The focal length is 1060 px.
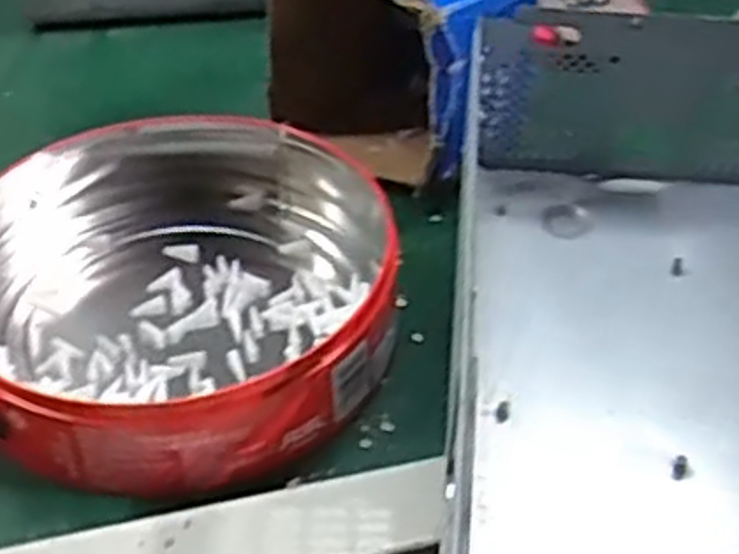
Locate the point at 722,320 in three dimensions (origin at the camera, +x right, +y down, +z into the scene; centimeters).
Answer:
(18.5, 2.3, 56.3)

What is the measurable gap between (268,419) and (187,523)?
0.196 ft

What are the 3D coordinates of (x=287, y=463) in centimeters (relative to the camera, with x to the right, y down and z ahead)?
(-4.0, 9.1, 51.8)

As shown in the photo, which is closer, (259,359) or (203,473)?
(203,473)

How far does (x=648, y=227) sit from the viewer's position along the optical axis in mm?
618

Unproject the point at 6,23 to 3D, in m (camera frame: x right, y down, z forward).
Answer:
(-0.307, -0.214, 0.888)

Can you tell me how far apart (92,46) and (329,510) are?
512 mm

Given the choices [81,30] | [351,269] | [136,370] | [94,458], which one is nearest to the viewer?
[94,458]

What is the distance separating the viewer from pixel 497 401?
528 mm

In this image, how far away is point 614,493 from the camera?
0.50m

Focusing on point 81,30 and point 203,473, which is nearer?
point 203,473

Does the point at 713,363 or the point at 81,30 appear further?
the point at 81,30

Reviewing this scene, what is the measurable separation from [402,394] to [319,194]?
0.18 metres

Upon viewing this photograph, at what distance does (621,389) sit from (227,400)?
19.9 centimetres

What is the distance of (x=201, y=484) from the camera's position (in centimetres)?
51.0

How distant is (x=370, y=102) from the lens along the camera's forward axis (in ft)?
2.47

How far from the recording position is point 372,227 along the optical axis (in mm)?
666

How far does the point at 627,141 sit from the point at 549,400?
7.56 inches

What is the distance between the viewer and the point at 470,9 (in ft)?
2.08

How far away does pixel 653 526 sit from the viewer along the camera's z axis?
0.49 m

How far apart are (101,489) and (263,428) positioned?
0.08 meters

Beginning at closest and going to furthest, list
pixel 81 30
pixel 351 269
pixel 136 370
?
1. pixel 136 370
2. pixel 351 269
3. pixel 81 30

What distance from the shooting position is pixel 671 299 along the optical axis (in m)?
0.58
